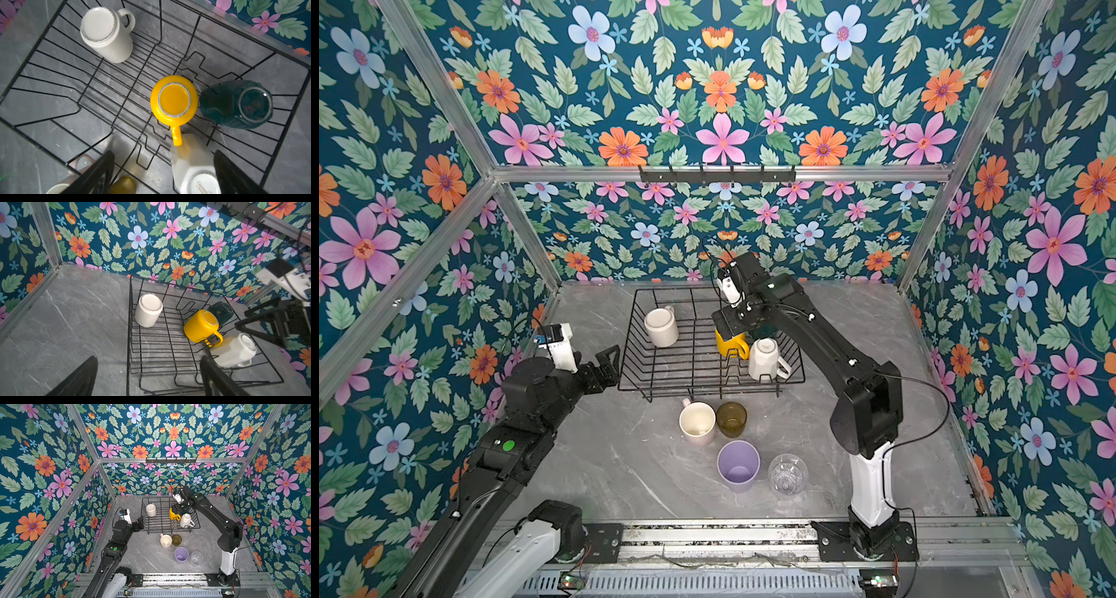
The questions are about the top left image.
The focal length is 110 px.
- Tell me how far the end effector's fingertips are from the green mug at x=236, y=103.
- 12.5 centimetres
